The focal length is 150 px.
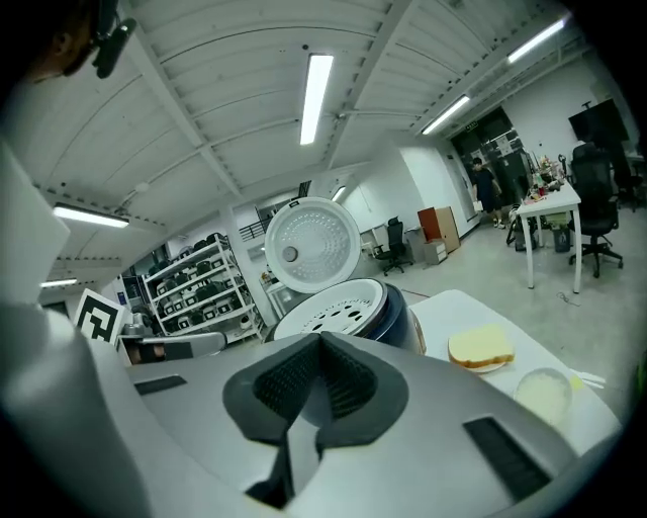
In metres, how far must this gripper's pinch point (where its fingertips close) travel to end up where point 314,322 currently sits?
0.240

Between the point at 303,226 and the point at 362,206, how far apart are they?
4.419 m

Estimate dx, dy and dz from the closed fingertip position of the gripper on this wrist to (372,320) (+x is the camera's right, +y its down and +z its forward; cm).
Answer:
(7.2, 2.9, 7.3)

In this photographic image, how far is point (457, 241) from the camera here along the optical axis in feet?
8.286

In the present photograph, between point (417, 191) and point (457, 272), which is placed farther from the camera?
point (417, 191)

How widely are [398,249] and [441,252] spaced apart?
2.730 feet

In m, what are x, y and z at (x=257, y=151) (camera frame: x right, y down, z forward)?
(-1.009, -1.659, 2.048)

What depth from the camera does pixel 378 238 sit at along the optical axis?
12.767 ft

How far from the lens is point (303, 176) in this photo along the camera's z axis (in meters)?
3.123

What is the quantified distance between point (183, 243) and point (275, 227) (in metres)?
5.026

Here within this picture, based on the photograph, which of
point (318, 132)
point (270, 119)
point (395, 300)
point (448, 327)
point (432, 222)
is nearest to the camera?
point (395, 300)

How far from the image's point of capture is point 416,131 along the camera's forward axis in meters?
2.486

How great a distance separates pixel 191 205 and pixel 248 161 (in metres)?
1.541

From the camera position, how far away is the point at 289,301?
304.5 centimetres

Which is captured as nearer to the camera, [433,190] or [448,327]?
[448,327]

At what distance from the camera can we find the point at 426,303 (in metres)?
0.490

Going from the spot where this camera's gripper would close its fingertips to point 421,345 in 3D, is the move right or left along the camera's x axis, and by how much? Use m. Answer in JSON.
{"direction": "right", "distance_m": 0.175}

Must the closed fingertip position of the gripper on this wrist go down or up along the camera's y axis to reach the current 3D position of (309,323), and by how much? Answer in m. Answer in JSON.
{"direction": "down", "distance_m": 0.102}

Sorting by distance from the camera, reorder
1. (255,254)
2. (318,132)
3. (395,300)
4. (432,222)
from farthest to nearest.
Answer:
(255,254) > (432,222) > (318,132) > (395,300)

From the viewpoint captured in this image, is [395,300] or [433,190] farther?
[433,190]

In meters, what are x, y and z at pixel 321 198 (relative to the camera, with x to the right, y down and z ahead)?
(0.003, -0.157, 0.407)

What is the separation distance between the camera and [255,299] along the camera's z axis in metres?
2.852

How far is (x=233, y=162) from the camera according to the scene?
79.64 inches

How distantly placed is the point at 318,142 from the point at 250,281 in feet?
9.728

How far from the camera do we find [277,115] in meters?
1.522

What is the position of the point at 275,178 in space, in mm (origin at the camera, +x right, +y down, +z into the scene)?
(-971, -1649, 2996)

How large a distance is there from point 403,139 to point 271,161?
2809 millimetres
